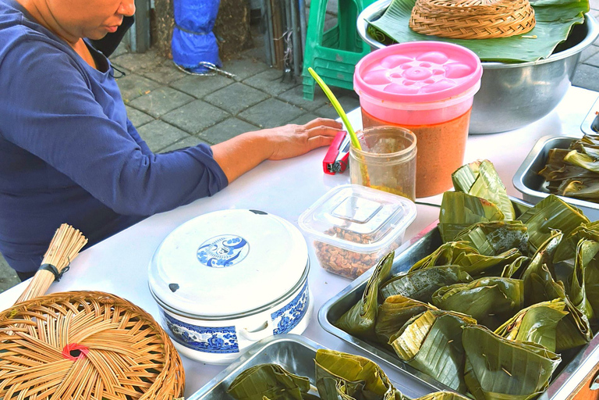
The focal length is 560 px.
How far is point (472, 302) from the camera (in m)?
0.76
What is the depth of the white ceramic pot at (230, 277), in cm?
79.8
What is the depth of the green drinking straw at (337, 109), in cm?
106.6
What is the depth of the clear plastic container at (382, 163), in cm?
107.4
